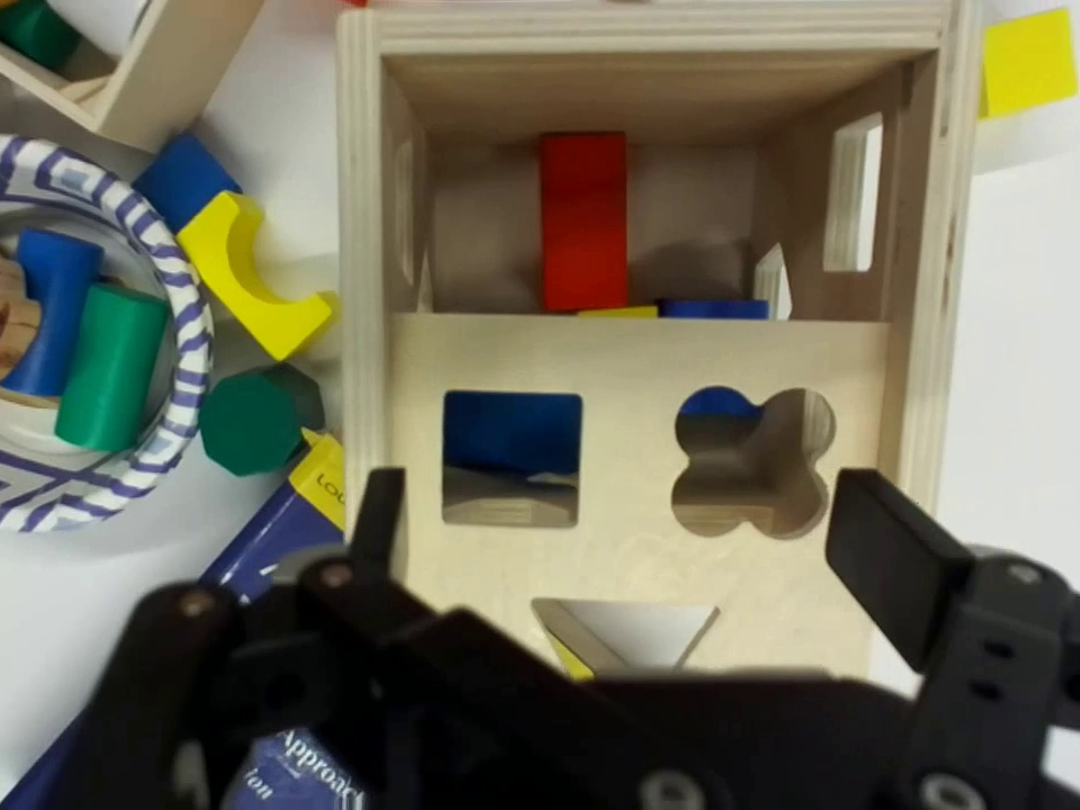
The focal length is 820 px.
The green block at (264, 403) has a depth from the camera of 29 cm.
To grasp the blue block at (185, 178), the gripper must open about 3 cm.
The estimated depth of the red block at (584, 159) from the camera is 27 cm.
